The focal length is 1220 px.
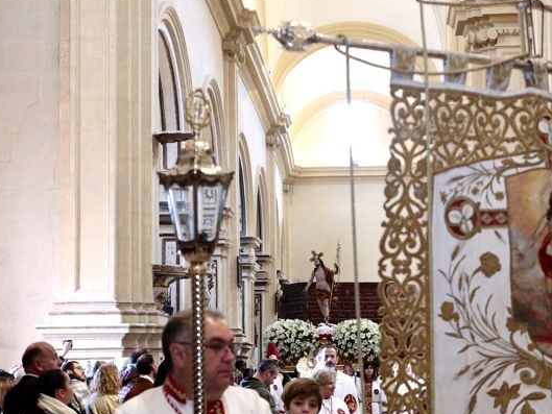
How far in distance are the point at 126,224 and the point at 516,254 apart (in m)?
10.1

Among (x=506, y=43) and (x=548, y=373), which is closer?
(x=548, y=373)

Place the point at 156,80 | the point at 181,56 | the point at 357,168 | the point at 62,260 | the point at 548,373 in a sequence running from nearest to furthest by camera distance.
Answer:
the point at 548,373 < the point at 62,260 < the point at 156,80 < the point at 181,56 < the point at 357,168

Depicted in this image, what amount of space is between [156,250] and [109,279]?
410 cm

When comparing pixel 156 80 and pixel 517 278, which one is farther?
pixel 156 80

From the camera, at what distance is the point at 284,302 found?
3606 centimetres

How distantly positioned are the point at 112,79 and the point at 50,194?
1419mm

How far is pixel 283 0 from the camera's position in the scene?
33194 millimetres

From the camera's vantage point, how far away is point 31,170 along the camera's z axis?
1335 cm

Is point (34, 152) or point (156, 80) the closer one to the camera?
point (34, 152)

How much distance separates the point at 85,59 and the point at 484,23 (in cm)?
701

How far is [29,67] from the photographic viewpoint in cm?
1342

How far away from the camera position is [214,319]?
4.19 metres

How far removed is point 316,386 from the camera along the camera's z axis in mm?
5783

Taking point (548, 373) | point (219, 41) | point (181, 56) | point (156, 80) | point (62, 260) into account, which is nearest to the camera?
point (548, 373)

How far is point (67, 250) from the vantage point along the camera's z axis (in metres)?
13.3

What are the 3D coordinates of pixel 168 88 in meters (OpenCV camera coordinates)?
(-1.68, -1.86, 19.21)

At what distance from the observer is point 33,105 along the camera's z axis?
527 inches

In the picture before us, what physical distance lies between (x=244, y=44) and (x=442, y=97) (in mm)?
21980

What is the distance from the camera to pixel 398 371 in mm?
3912

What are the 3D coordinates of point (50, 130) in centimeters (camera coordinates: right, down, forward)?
(-245, -83, 1338)

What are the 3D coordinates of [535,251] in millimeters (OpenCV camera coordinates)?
(878, 151, 4086)

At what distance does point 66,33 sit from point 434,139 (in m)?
9.95
